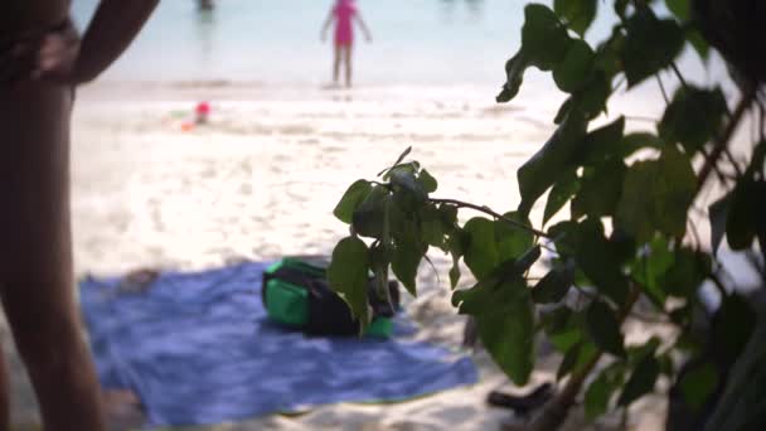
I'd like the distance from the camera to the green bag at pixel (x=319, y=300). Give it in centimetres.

It's roughly 355.8 cm from the lens.

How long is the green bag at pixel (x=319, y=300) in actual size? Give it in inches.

Around 17.4 in, longest side.

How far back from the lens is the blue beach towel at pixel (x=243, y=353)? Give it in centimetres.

Roughly 362.8 cm.

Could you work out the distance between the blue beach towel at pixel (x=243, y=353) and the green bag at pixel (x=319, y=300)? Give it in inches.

That's roughly 12.5 in.

